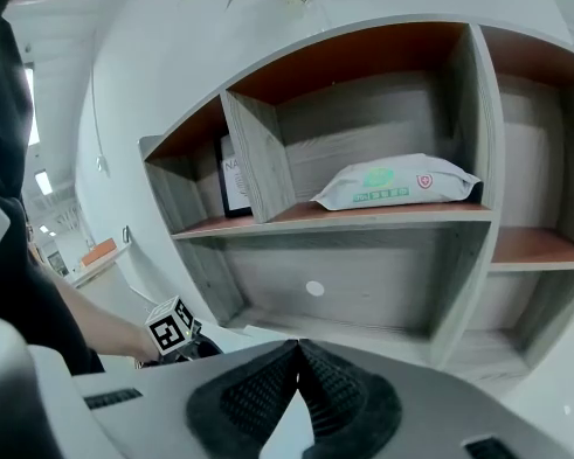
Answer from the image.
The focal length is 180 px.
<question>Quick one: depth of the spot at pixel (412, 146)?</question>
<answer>9.5 inches</answer>
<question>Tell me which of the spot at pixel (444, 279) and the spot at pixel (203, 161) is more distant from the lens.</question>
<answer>the spot at pixel (203, 161)</answer>
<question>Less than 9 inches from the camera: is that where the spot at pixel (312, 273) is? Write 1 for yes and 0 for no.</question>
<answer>0</answer>
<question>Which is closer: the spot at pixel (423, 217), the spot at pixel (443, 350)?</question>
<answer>the spot at pixel (423, 217)</answer>
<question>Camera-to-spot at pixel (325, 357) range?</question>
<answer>2.7 inches</answer>
